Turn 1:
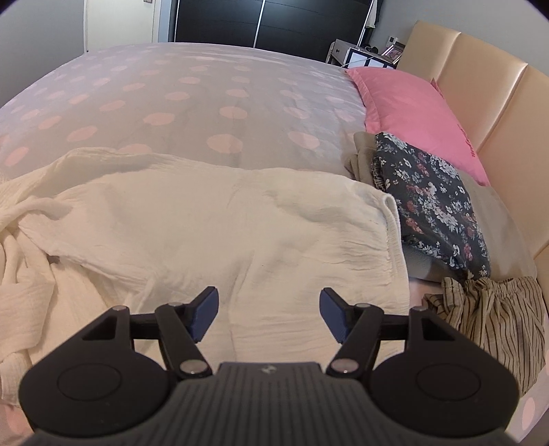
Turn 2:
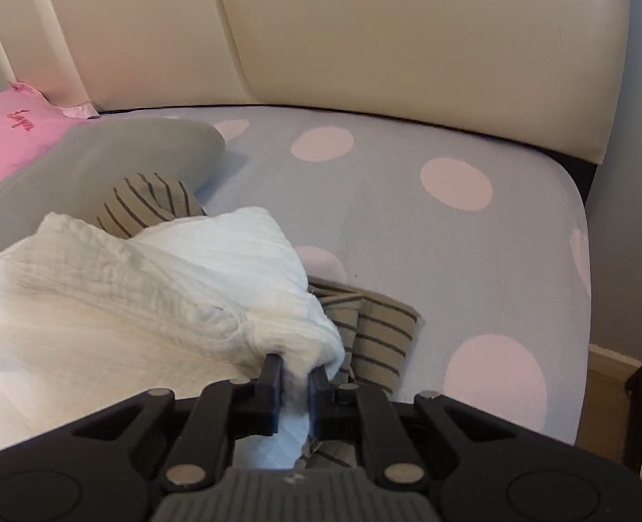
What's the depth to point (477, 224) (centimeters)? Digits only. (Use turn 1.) 37.2
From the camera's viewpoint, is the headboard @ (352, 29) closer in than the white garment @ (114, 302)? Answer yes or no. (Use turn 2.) no
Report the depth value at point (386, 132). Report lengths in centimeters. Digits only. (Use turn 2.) 40.1
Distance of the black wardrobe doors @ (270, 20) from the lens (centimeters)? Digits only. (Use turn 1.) 168.8
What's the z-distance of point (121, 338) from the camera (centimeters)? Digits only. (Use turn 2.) 13.3
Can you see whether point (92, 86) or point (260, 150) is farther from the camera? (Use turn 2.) point (92, 86)
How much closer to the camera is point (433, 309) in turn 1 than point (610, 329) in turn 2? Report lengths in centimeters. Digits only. 22.9
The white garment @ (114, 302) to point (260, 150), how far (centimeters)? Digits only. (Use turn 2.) 31.1
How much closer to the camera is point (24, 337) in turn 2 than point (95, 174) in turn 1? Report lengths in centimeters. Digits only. 23.3
